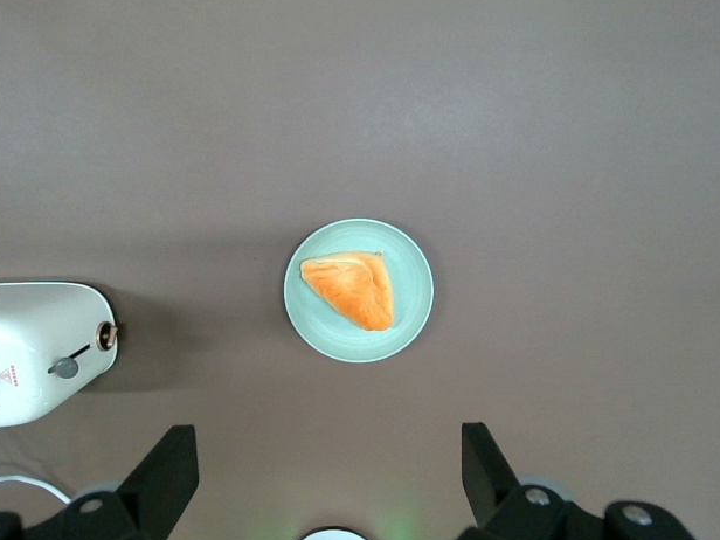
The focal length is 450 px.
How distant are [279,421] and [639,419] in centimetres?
53.9

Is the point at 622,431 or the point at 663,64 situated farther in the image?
the point at 622,431

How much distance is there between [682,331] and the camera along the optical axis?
0.640 m

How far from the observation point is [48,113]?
574 millimetres

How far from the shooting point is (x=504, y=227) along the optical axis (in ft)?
1.991

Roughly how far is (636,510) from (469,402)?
60.2 centimetres

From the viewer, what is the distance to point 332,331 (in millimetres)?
625

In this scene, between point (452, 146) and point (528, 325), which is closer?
point (452, 146)

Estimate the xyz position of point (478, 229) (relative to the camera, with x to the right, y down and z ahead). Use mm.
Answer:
(160, -55, 608)

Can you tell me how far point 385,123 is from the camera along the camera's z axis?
577 mm

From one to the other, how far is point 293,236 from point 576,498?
1.950ft

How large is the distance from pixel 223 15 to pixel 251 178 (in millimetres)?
200

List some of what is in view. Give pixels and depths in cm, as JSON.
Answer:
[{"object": "green plate", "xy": [413, 291], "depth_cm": 61.5}, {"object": "toaster", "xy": [35, 353], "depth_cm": 48.1}, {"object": "button", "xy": [64, 366], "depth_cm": 49.3}]

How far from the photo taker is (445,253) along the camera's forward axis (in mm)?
614

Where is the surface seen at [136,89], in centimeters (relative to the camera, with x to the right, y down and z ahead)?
(-28.5, -23.0, 56.8)

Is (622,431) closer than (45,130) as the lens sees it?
No

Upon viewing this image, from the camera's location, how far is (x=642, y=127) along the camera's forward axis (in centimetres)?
57.9

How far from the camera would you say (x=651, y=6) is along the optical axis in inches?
21.61
